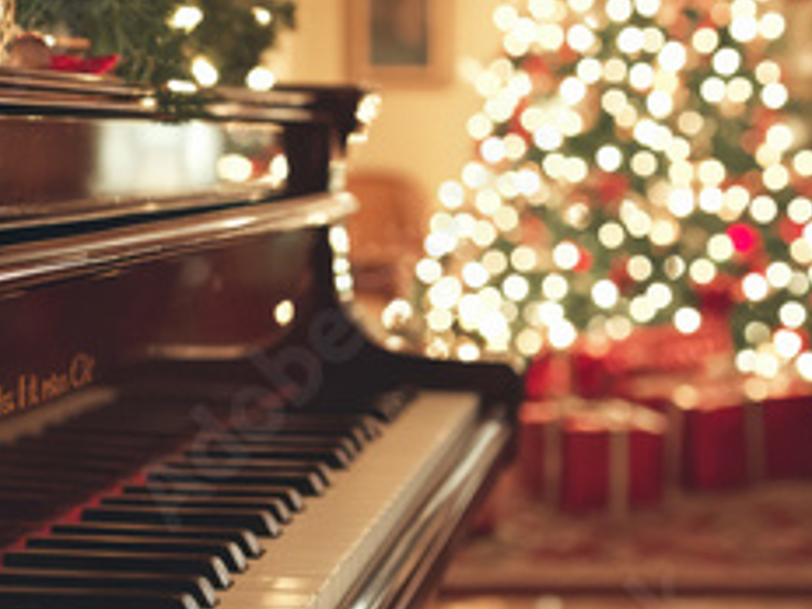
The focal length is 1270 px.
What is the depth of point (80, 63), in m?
1.370
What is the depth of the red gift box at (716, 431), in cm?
441.0
